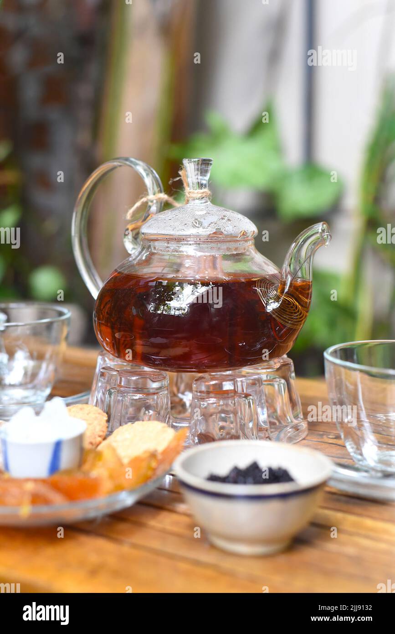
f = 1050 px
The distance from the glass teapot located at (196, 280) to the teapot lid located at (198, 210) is 6.1 cm.
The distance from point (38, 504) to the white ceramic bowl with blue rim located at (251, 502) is 13.2 cm.
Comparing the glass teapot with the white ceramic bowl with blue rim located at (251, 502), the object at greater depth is the glass teapot.
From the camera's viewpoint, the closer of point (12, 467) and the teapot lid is point (12, 467).
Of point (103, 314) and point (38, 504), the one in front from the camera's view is point (38, 504).
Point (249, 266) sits 79.8 cm from the camera.
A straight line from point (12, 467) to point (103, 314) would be 17.7 cm long.
